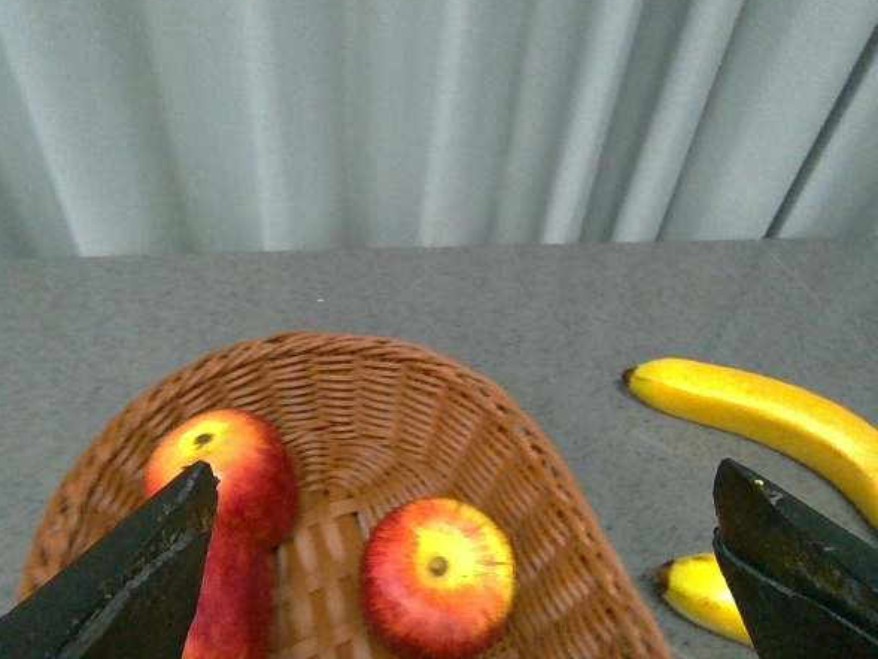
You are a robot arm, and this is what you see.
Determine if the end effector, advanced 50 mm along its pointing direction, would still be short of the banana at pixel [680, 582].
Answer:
yes
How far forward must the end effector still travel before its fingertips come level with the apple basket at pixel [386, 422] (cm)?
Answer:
approximately 20.3 cm
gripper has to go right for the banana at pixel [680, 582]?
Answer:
yes
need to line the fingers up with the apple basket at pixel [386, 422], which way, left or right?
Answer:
left
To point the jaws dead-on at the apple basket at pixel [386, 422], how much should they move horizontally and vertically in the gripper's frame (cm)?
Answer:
1.7 cm to the left, then 14.4 cm down
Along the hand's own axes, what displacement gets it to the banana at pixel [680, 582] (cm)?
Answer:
12.7 cm to the right, then 17.3 cm down, then 11.3 cm forward
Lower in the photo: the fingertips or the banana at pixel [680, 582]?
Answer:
the banana at pixel [680, 582]
